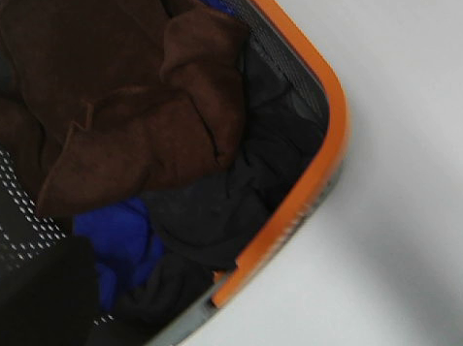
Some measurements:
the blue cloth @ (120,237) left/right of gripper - left
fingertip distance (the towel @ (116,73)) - 0.368 m
